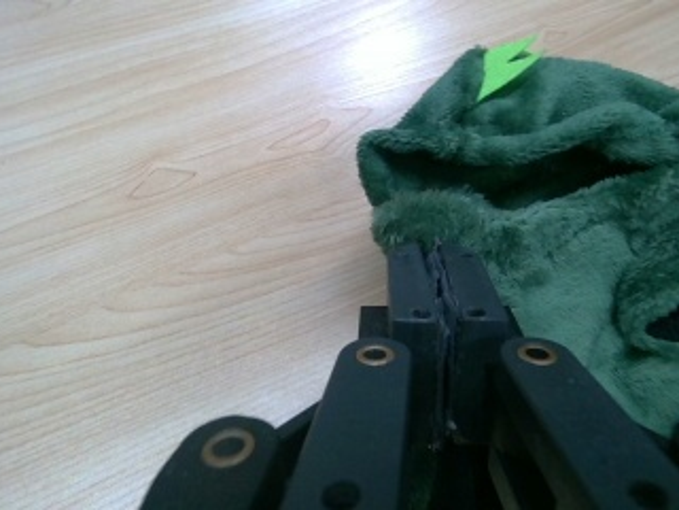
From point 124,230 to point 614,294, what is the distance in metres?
0.198

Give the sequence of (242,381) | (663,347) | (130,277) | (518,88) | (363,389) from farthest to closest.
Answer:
(130,277), (242,381), (518,88), (663,347), (363,389)

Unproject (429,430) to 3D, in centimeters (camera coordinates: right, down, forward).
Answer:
(1.6, 3.0, 7.9)

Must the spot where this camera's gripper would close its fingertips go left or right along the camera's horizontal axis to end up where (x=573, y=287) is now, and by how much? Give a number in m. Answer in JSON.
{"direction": "right", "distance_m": 0.048}

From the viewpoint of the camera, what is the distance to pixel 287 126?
24.7cm

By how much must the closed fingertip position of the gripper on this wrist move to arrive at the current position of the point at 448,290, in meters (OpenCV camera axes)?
(0.000, -0.001, -0.029)

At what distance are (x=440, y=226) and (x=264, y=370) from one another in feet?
0.344

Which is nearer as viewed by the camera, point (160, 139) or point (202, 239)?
point (202, 239)

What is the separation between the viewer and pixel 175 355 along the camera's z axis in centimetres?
18.4

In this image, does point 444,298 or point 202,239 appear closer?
point 444,298

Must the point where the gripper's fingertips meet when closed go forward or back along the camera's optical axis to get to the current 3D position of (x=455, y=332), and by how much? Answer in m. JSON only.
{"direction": "back", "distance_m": 0.036}

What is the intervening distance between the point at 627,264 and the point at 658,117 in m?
0.048

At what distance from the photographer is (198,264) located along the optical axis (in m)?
0.204

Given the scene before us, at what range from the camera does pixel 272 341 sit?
0.611 feet

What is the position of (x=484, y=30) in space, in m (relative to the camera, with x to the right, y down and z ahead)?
(0.095, -0.147, 0.293)

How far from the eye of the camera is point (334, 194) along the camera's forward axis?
0.734 ft

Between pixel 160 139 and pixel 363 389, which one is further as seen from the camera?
pixel 160 139

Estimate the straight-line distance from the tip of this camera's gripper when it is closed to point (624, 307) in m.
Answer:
0.070

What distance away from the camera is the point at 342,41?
0.934 ft

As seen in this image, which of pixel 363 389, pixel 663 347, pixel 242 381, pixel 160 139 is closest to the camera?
pixel 363 389

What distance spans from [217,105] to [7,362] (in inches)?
6.00

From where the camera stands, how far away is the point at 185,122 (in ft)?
0.814

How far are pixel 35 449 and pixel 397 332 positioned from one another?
0.155 metres

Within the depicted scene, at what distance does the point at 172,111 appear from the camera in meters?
0.252

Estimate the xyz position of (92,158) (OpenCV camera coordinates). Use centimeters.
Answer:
(-12.0, -4.7, 23.5)

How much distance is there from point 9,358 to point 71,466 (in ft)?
0.166

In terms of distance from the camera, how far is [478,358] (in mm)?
74
